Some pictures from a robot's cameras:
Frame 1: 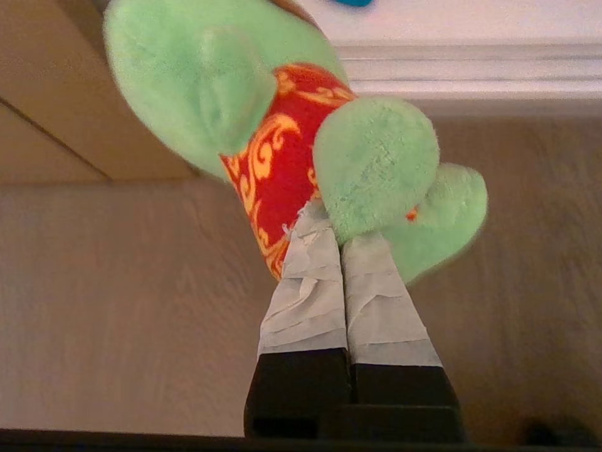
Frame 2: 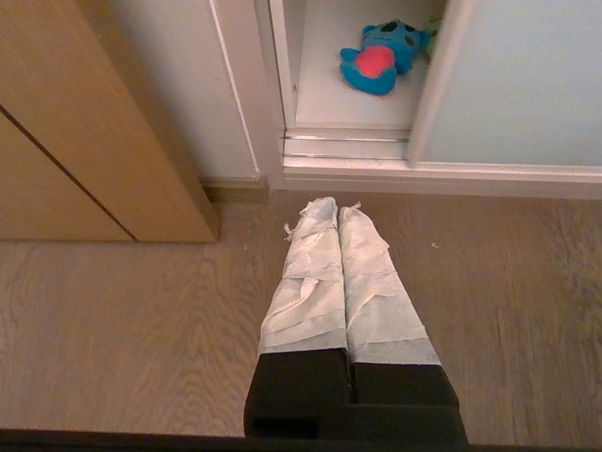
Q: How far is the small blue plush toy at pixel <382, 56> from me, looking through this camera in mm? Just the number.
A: 793
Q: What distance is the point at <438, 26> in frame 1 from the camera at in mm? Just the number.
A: 760
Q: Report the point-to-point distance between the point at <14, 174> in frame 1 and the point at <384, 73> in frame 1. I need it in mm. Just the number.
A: 689
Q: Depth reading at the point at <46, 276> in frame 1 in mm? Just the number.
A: 758
